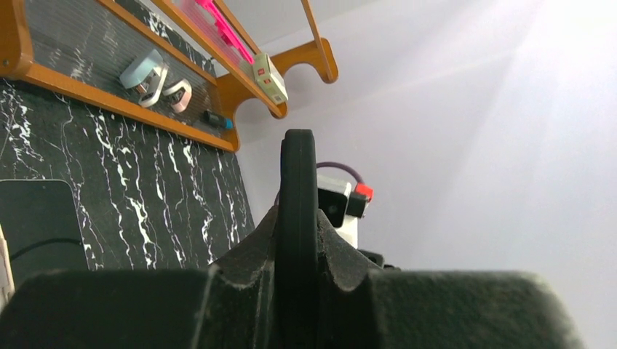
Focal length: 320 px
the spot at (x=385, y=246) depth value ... 0.766 m
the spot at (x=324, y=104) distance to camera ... 0.810 m
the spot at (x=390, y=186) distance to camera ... 0.768 m
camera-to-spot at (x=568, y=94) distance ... 0.691 m
